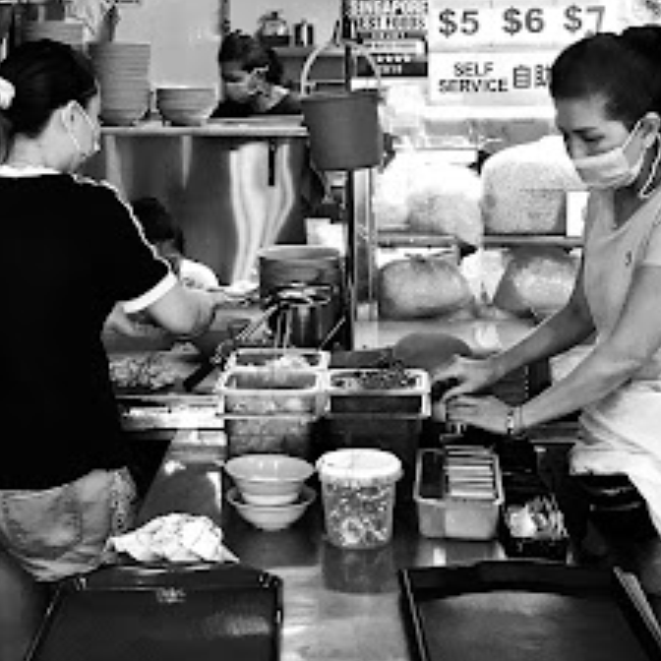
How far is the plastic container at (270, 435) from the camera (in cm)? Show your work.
Endpoints: (224, 429), (315, 429)
Actual span ≈ 17.7 cm
Span in pixels = 315 − 224 = 91 px
Focal length ≈ 1700 px
Distance from the camera = focal length × actual span ÷ span in pixels = 1700 × 17.7 ÷ 91 = 330.7 cm
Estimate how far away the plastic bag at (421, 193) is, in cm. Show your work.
Endpoints: (373, 199), (481, 199)
Actual span ≈ 29.8 cm
Span in pixels = 481 − 373 = 108 px
Distance from the camera = focal length × actual span ÷ span in pixels = 1700 × 29.8 ÷ 108 = 469.1 cm
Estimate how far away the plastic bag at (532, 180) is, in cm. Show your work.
Endpoints: (481, 193), (585, 193)
Actual span ≈ 28.6 cm
Span in pixels = 585 − 481 = 104 px
Distance from the camera = focal length × actual span ÷ span in pixels = 1700 × 28.6 ÷ 104 = 467.5 cm
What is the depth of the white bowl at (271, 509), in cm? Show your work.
Endpoints: (228, 504), (315, 497)
Actual span ≈ 15.7 cm
Span in pixels = √((315 − 228)² + (504 − 497)²) = 87 px
Distance from the camera = focal length × actual span ÷ span in pixels = 1700 × 15.7 ÷ 87 = 306.8 cm
